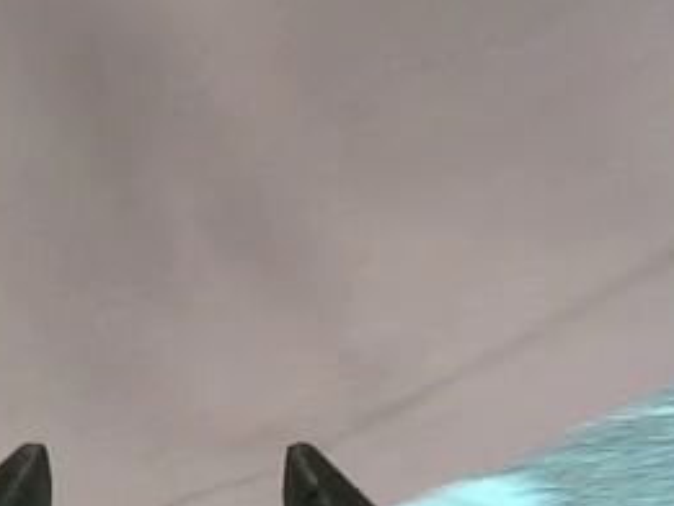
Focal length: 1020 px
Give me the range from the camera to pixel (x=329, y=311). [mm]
That's 212 millimeters.
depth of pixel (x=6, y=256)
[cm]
Close to 21 centimeters.
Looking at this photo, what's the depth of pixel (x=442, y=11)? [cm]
18 centimeters or so.
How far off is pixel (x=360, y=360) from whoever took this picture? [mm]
It's about 218 millimeters away.
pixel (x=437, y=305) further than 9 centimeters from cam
Yes
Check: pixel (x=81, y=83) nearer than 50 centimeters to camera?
Yes
